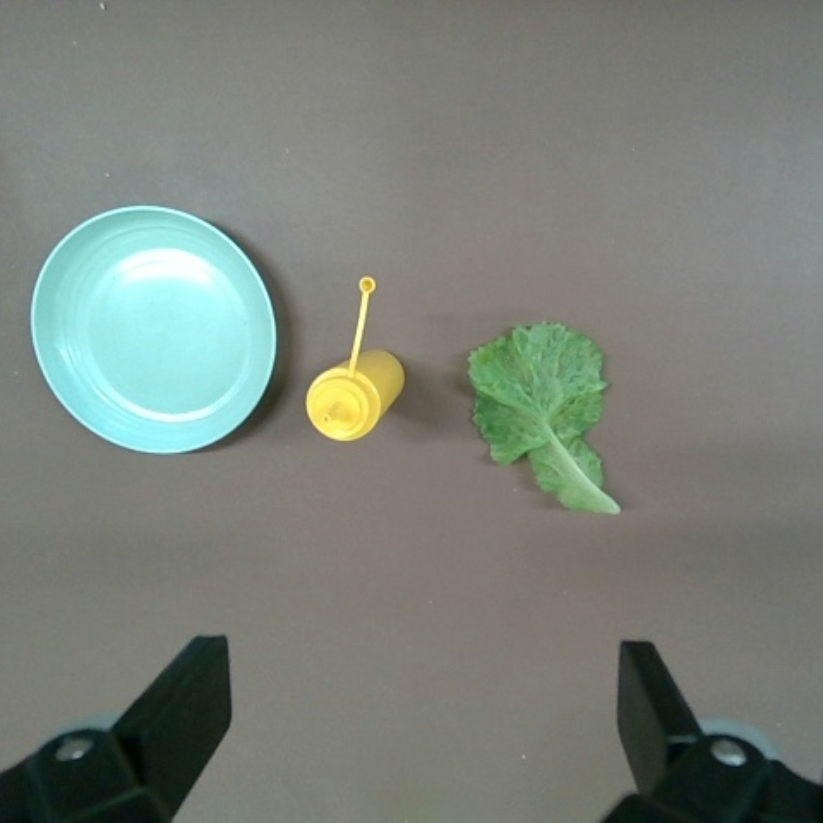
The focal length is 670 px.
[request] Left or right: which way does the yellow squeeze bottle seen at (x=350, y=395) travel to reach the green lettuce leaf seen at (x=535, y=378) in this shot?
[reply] right
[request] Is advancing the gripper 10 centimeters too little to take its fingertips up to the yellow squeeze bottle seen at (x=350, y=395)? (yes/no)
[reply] yes
